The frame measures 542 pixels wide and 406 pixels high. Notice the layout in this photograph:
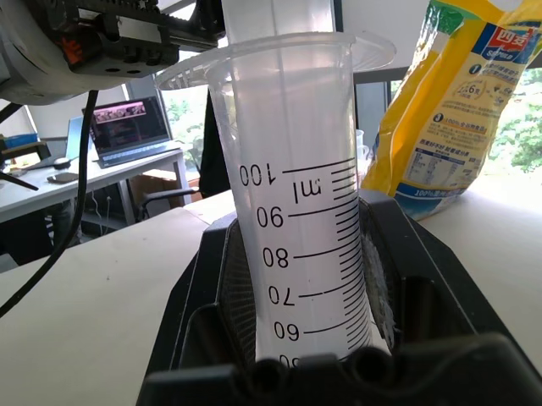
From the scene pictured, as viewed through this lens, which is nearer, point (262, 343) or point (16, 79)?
point (262, 343)

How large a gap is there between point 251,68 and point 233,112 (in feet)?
0.035

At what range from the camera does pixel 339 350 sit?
88 millimetres

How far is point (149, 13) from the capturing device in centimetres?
12.9

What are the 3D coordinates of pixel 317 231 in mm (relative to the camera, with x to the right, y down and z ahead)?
(12, 7, 77)

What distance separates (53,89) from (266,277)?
0.174 m

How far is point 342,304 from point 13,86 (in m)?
0.208

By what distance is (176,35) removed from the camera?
147 mm

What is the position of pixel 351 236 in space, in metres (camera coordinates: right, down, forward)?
(0.021, 0.008, 0.081)

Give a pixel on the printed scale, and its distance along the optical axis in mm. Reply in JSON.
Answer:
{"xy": [297, 219], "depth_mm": 76}

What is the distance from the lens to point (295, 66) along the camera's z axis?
71 mm

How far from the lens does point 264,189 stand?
0.077 m

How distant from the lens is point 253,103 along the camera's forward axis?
7.4cm

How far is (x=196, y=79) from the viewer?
0.081 metres

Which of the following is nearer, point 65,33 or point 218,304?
point 218,304

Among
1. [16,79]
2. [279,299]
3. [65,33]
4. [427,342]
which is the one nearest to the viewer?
[427,342]

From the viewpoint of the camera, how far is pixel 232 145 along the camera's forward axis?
0.263ft
